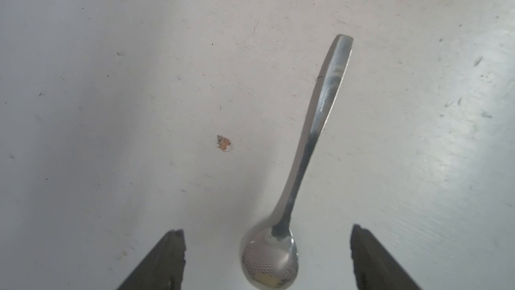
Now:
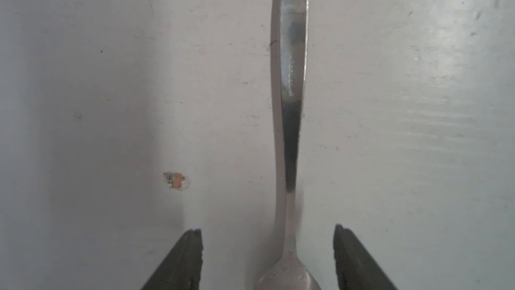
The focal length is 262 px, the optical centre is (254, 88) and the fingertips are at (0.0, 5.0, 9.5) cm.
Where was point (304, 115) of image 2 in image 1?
[324, 129]
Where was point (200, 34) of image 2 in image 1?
[277, 55]
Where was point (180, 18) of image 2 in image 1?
[268, 43]
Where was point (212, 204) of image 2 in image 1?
[241, 169]
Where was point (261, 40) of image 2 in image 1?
[312, 73]
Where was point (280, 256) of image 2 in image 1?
[274, 227]
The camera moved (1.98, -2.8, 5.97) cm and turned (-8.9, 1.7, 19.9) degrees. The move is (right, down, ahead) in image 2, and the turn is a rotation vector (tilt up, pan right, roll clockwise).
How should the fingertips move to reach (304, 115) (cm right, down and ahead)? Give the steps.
Match in image 1: (324, 129)
Lens distortion: small
Corrected for the turn = (324, 129) rotated by (8.9, -1.7, -19.9) degrees = (318, 64)
Disparity in y = 64 − 115 = -51 px
Pixels from centre = 64 − 88 = -24 px
Depth = (focal length × move down − pixels from centre × move ahead) / disparity = (262 × (-2.8) − (-24) × 5.97) / (-51) = (-733.6 − (-143.28)) / (-51) = -590.32 / (-51) = 11.6 cm
Right of the camera = (x − centre x) × depth / focal length = (304 − 254) × 11.6 / 262 = 2.2 cm
Down from the camera = (y − centre y) × depth / focal length = (115 − 88) × 11.6 / 262 = 1.2 cm
Offset = (right, down, depth) − fingertips = (2.2, 1.2, 11.6) − (0.0, 5.0, 9.5) = (2.2, -3.8, 2.1) cm
Between the fingers? no
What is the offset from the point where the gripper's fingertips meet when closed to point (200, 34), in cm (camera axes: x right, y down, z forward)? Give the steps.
Match in image 1: (277, 55)
Lens distortion: small
Corrected for the turn = (277, 55) rotated by (8.9, -1.7, -19.9) degrees = (250, 9)
Disparity in x = 250 − 200 = 50 px
Pixels from centre = 250 − 254 = -4 px
Depth = (focal length × move right − pixels from centre × move ahead) / disparity = (262 × 1.98 − (-4) × 5.97) / 50 = (518.76 − (-23.88)) / 50 = 542.64 / 50 = 10.9 cm
Right of the camera ≈ -2.3 cm
Down from the camera ≈ -2.1 cm
Offset = (right, down, depth) − fingertips = (-2.3, -2.1, 10.9) − (0.0, 5.0, 9.5) = (-2.3, -7.1, 1.4) cm
Between the fingers? no
